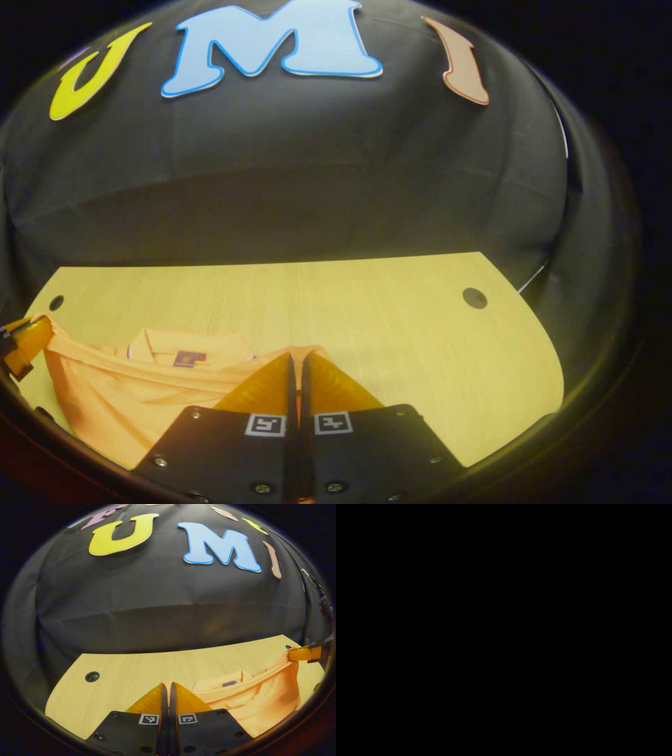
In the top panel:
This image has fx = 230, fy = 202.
Depth estimate for the collar seen at x=183, y=347, please. I need it in mm. Return JSON.
Answer: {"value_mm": 211}
How far does the camera sit from point x=176, y=152, in mm? Return JSON.
Answer: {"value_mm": 248}
ok so point x=330, y=225 and point x=175, y=345, which one is further away from the camera in this shot
Return JSON.
Answer: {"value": "point x=330, y=225"}
I wonder if point x=226, y=153 is further away from the camera than point x=181, y=369. Return JSON.
Answer: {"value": true}
What's the depth of point x=457, y=397 in this frame, in mm? Return JSON.
Answer: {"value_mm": 189}
distance from camera to point x=349, y=266, in mm? Return JSON.
Answer: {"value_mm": 402}
Point x=349, y=266 from the collar seen at x=183, y=347, distance, in mm? Return JSON.
Answer: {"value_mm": 306}
Next, the distance between point x=181, y=369 and point x=457, y=397. I need it in mm. Return JSON.
Answer: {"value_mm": 328}
